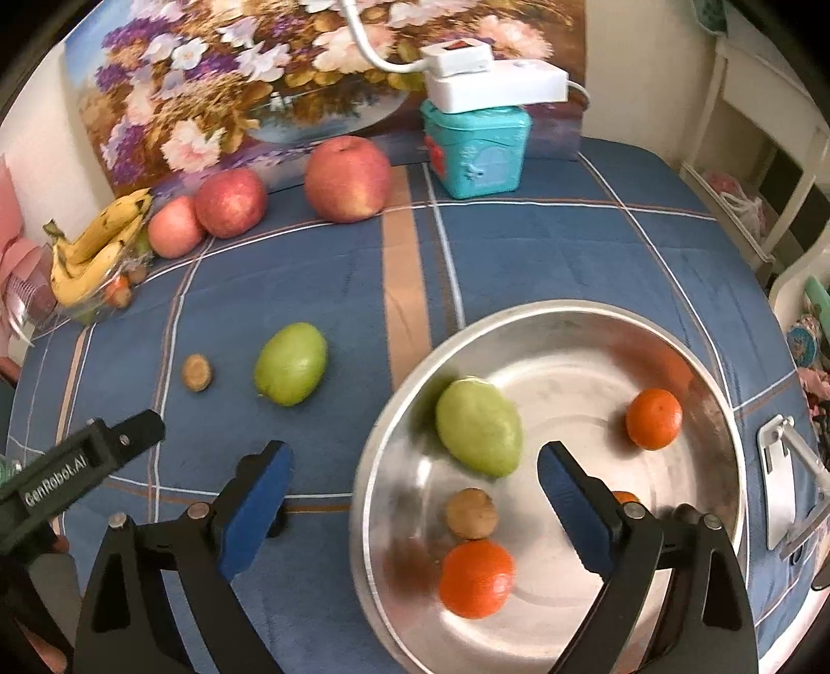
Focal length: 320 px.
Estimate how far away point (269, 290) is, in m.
0.222
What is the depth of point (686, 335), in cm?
17.0
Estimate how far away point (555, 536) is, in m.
0.137
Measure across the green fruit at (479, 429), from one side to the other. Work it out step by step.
True span ~ 3.7 cm
Opposite edges: (453, 455), (509, 400)
Span in the image = sqrt((509 - 453)**2 + (455 - 400)**2) = 78 px
